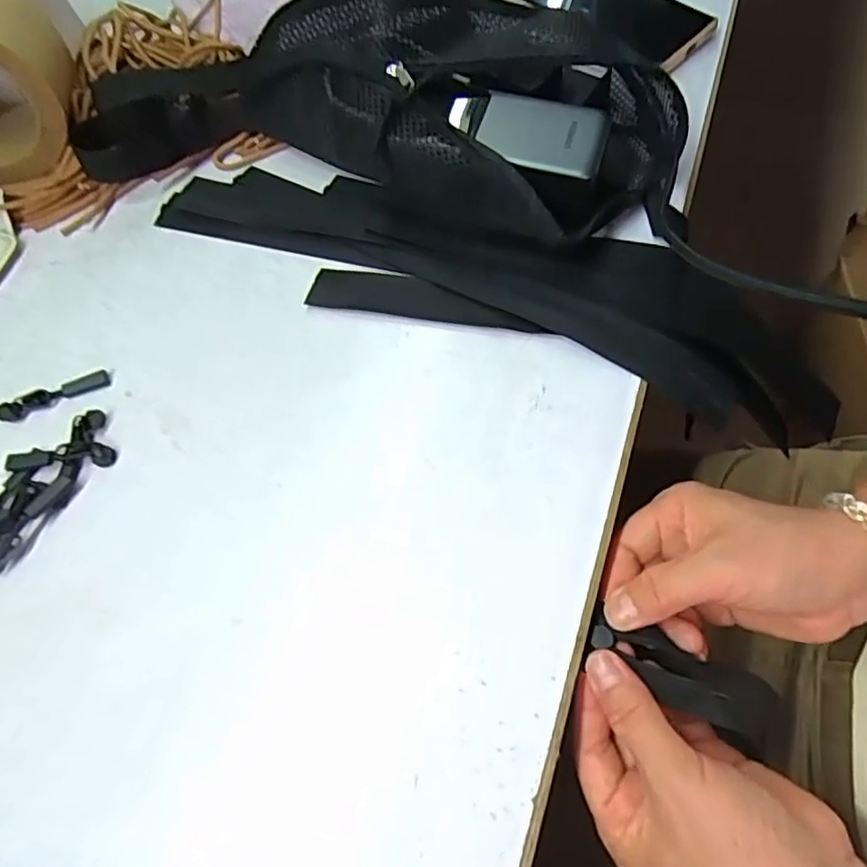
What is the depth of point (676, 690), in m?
0.28
